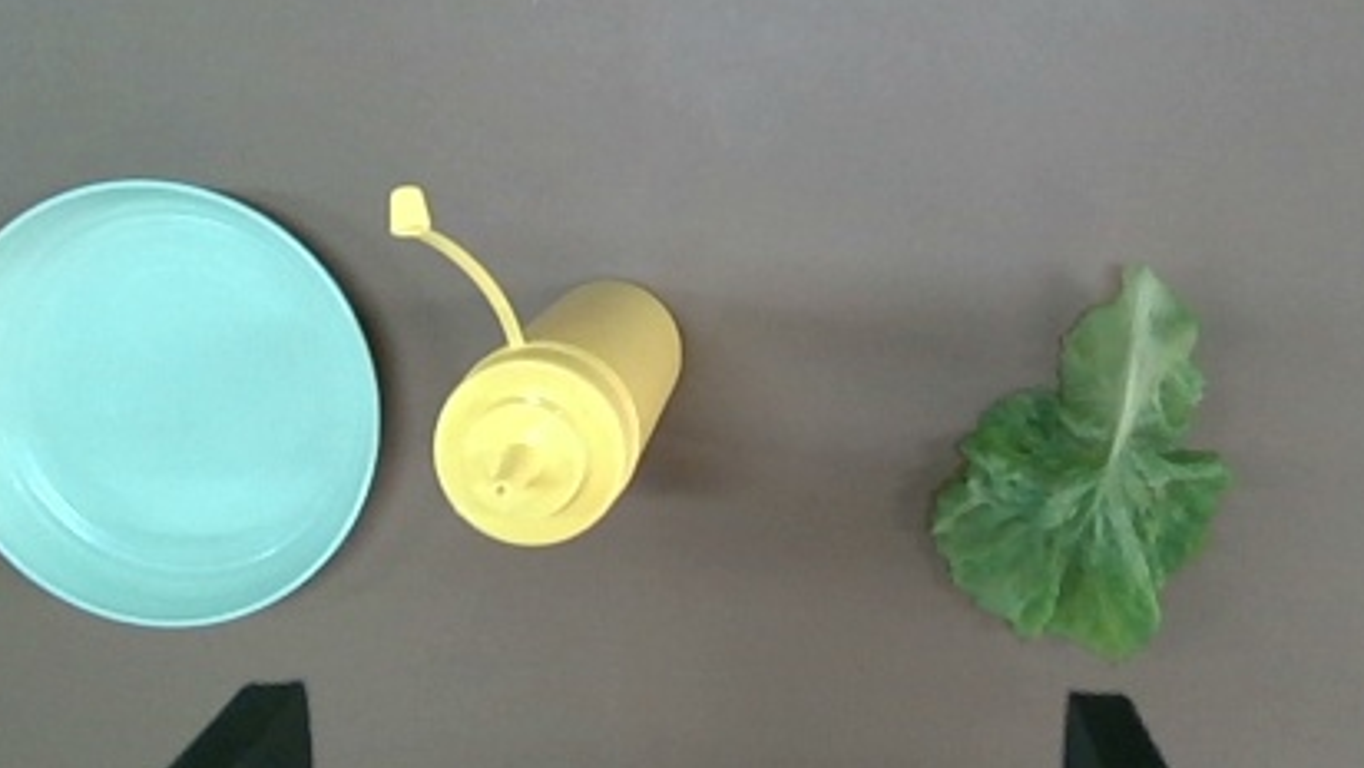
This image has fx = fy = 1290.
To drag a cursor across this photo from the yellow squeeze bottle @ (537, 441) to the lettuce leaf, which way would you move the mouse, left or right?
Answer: Right.
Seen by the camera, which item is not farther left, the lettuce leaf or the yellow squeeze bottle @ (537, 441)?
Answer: The lettuce leaf.
